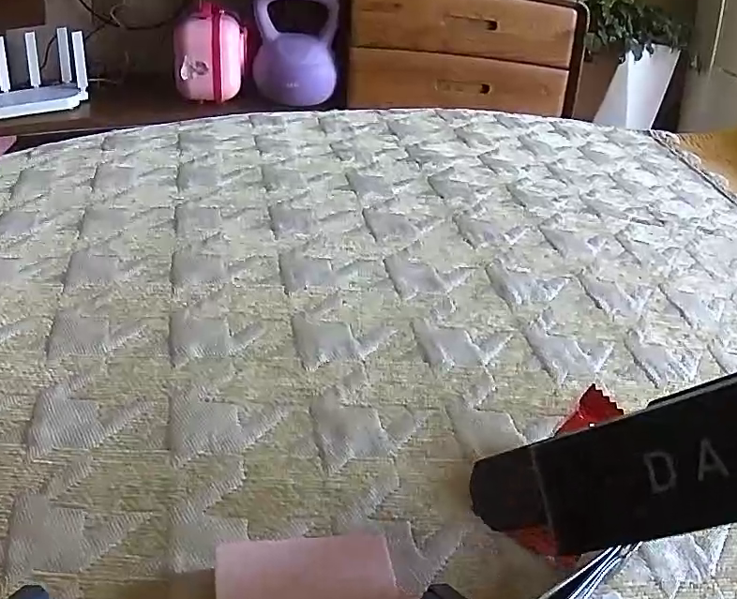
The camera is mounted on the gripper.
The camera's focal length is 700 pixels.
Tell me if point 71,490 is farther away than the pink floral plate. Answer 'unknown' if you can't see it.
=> unknown
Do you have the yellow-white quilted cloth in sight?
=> yep
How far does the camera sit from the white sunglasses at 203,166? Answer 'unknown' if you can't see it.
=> unknown
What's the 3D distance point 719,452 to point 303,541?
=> 0.10m
